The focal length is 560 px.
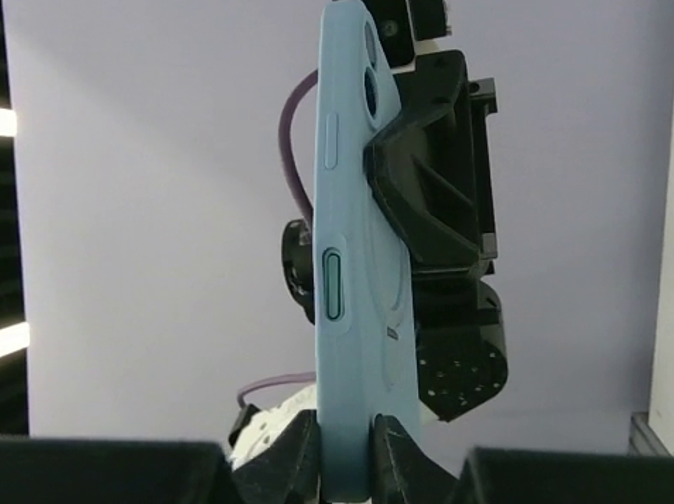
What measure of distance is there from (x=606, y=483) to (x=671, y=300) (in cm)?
69.8

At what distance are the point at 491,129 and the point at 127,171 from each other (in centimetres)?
48.5

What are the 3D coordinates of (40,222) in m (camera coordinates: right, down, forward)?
(-0.422, -0.043, 0.793)

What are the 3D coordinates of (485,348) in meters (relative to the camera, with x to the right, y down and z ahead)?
(0.090, 0.058, 0.340)

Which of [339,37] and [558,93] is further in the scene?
[558,93]

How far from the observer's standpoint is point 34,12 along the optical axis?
0.733 m

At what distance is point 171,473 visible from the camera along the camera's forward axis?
0.121 feet

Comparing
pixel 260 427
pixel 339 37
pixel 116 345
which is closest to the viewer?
pixel 339 37

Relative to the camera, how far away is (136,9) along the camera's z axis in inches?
27.80

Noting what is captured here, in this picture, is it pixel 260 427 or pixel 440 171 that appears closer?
pixel 440 171

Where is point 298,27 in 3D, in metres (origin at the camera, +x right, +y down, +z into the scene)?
(-0.048, -0.283, 0.684)

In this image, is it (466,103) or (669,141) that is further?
(669,141)

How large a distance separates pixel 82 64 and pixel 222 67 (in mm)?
196

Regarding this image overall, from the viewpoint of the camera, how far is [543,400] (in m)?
0.772

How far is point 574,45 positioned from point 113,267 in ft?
2.208

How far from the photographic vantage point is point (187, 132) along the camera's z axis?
2.388 ft

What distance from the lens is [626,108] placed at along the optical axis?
2.160 ft

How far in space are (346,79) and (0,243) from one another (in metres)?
2.326

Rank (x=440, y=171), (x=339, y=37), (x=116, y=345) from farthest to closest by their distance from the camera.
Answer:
(x=116, y=345)
(x=440, y=171)
(x=339, y=37)

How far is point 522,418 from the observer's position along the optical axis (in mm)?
785

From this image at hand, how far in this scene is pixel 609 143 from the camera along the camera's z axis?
2.207 ft

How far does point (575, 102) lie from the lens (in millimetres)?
670

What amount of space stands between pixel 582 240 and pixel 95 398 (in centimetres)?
72.1
